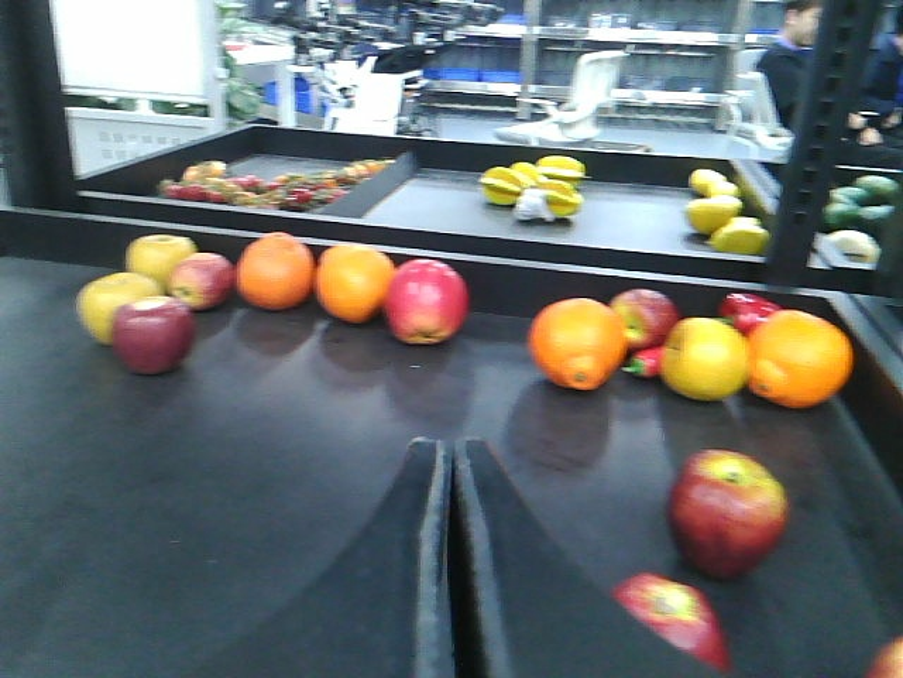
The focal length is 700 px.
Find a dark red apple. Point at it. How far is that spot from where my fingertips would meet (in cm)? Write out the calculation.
Where the fingertips would meet: pixel (449, 492), depth ≈ 12.0 cm
Dark red apple: pixel (428, 300), depth ≈ 76.8 cm
Ahead = object depth - fingertip depth = 76.8 - 12.0 = 64.8 cm
Right of the fingertips ≈ -2.3 cm
Down from the fingertips ≈ -5.0 cm
Distance = √(ahead² + right² + down²) = √(64.8² + (-2.3)² + (-5.0)²) = 65.0 cm
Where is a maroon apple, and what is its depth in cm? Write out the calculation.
Location: (151, 325)
Edge pixels: (153, 297), (153, 373)
Apparent size = 373 - 297 = 76 px
Physical size ≈ 7.8 cm
Depth = focal length × physical size / apparent size = 700 × 7.8 / 76 = 71.8 cm
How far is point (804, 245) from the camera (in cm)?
82.4
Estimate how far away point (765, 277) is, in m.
0.856
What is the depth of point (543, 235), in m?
1.230
